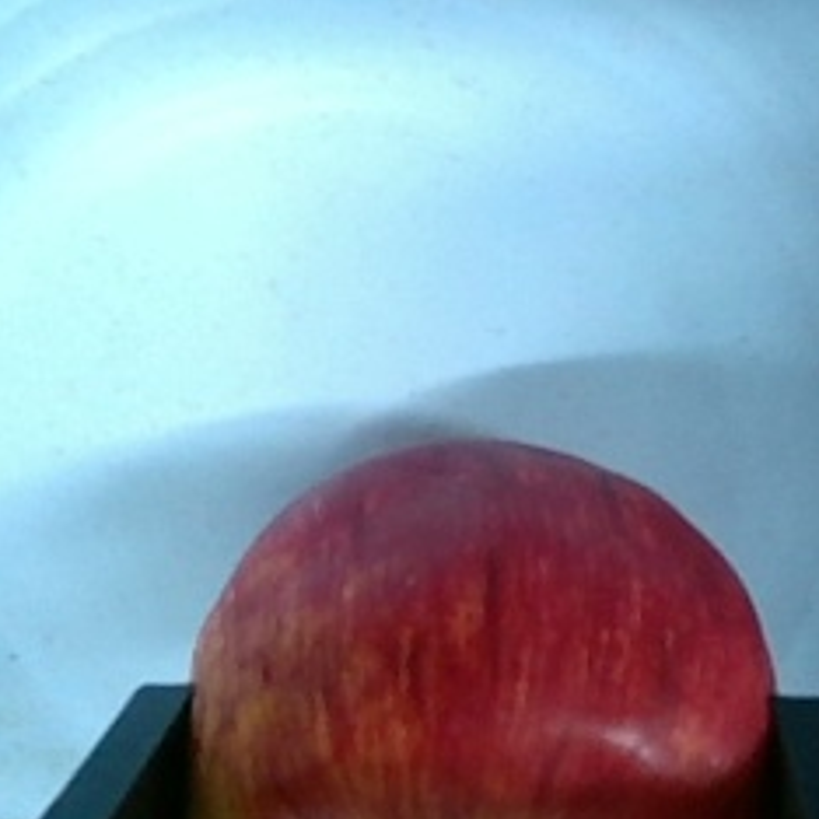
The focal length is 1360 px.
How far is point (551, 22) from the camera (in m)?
0.17
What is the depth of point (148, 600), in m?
0.20
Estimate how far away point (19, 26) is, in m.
0.17
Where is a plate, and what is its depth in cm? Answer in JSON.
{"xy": [138, 208], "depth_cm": 18.1}
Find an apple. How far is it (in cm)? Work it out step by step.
Location: (481, 750)
Endpoints: (192, 773), (763, 782)
Span in pixels = √((763 − 192)² + (782 − 773)²) = 571 px
Physical span ≈ 5.8 cm
Depth = focal length × physical span ÷ span in pixels = 1360 × 5.8 ÷ 571 = 13.8 cm
